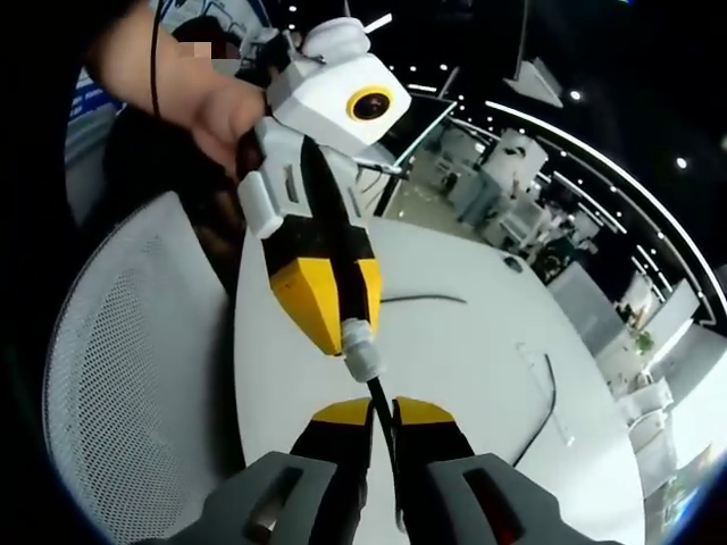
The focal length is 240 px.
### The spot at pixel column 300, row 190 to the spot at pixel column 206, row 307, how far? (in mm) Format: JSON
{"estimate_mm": 255}

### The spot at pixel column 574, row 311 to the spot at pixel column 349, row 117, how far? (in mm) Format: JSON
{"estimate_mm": 1201}

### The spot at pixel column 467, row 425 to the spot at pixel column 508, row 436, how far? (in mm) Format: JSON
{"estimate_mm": 100}

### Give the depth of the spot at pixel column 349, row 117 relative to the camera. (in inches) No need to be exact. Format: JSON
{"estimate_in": 5}

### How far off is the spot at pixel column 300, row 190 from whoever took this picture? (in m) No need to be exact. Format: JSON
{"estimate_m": 0.11}

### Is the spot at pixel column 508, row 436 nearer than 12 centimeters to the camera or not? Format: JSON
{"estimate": false}

